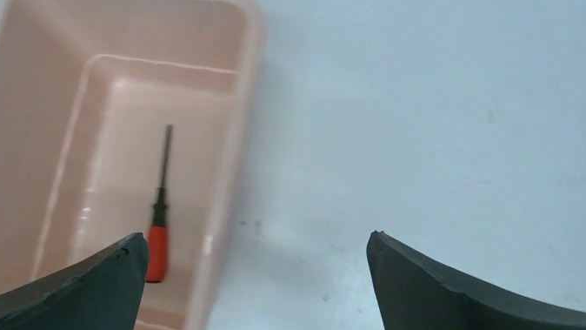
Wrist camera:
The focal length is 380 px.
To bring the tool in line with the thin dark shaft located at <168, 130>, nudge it left.
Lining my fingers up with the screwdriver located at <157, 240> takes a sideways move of 10.5 centimeters to the left.
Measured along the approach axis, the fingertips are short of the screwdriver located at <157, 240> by 12.7 centimeters.
